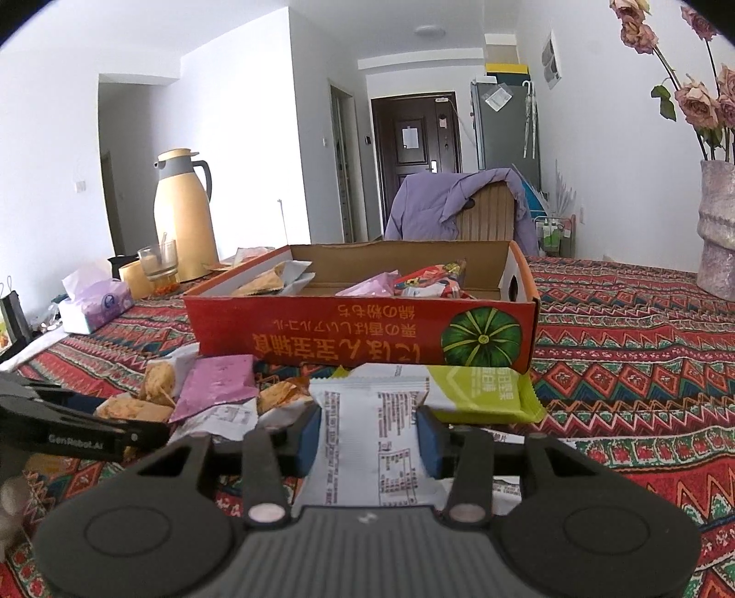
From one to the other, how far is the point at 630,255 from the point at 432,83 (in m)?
4.08

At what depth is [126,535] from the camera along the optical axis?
0.133 ft

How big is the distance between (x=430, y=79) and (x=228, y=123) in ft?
9.24

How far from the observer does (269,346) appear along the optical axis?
0.30 m

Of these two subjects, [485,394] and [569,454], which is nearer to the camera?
[569,454]

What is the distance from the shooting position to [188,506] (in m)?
0.05

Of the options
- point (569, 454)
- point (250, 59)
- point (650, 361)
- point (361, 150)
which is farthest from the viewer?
point (361, 150)

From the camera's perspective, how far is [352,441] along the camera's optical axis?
13.1 centimetres

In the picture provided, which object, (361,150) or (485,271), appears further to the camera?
(361,150)

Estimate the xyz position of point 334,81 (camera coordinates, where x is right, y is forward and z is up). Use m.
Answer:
(-0.375, 3.000, 2.754)

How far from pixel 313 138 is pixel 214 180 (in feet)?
3.35

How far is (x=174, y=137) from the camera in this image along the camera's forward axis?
106.58 inches

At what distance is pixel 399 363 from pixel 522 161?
298.1 centimetres

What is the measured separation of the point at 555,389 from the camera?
0.24 m

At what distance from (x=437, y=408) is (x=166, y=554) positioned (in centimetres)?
18.6

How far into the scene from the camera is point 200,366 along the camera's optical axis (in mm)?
276

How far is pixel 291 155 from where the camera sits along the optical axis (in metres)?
2.56

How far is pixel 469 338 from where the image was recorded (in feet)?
0.78

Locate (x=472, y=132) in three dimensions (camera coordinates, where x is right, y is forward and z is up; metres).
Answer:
(1.385, 3.872, 2.682)

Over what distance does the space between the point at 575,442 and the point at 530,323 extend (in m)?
0.09

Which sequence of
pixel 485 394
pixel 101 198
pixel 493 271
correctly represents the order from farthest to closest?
1. pixel 101 198
2. pixel 493 271
3. pixel 485 394

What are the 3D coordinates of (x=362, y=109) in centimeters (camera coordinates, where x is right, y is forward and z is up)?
(-8.2, 387.9, 298.5)

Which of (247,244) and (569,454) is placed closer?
(569,454)
